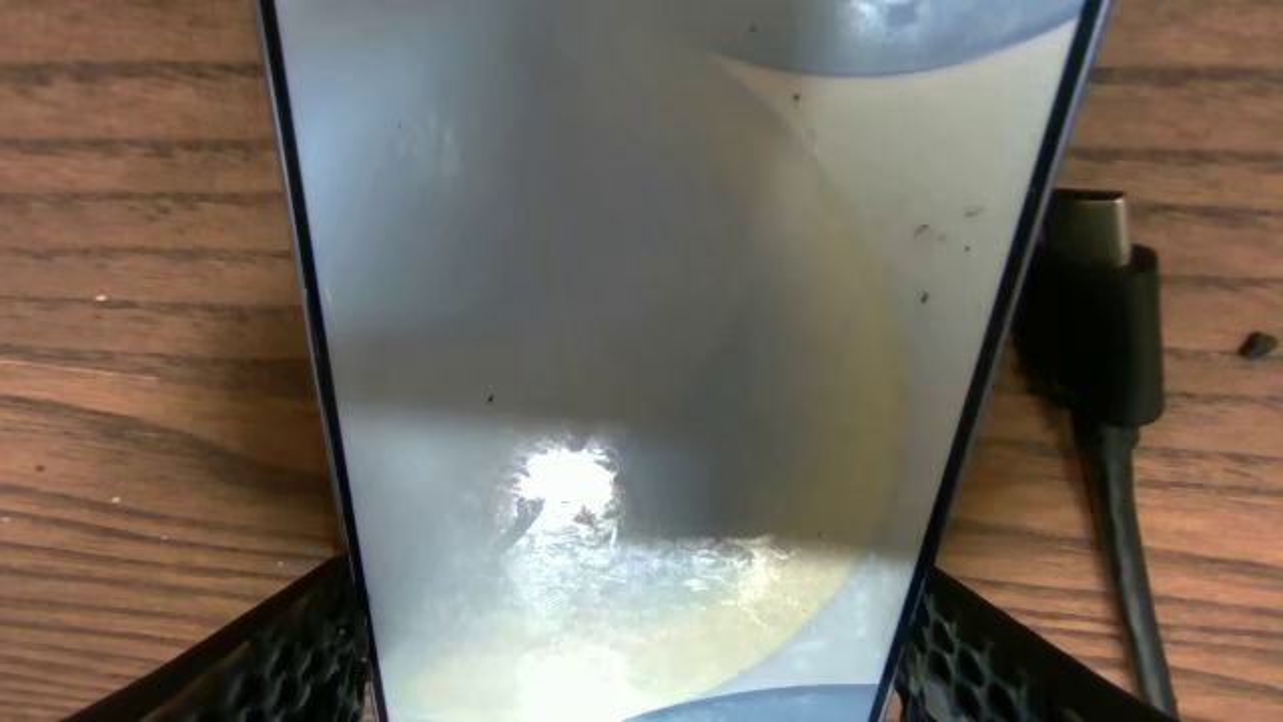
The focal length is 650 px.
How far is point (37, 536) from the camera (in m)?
0.10
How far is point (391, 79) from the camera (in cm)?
6.1
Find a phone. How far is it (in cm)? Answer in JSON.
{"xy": [666, 211], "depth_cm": 6.4}
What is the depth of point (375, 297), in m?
0.07
